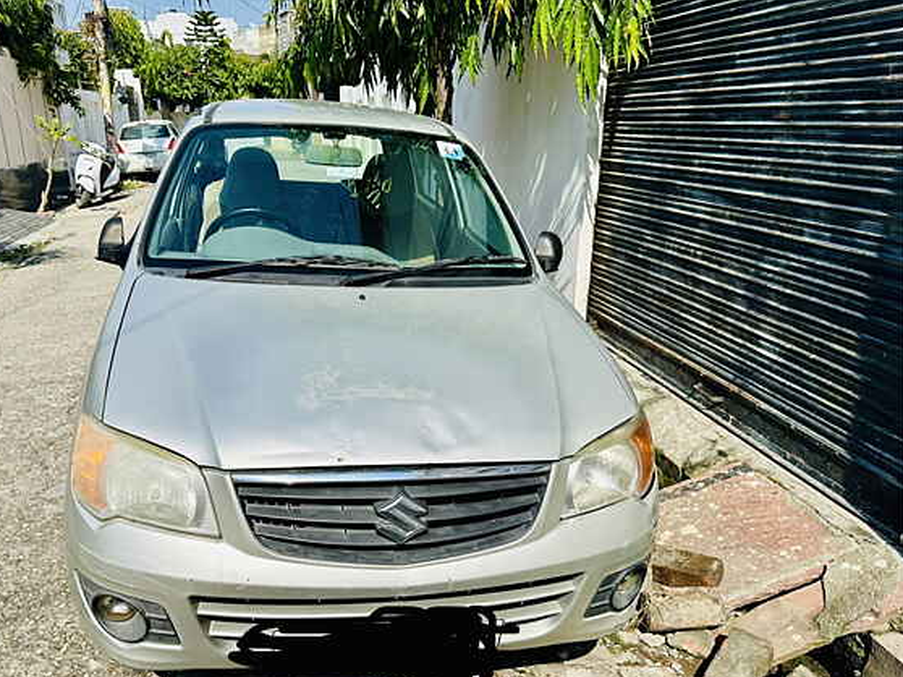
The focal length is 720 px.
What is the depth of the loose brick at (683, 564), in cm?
269.1
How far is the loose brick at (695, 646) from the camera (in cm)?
260.7
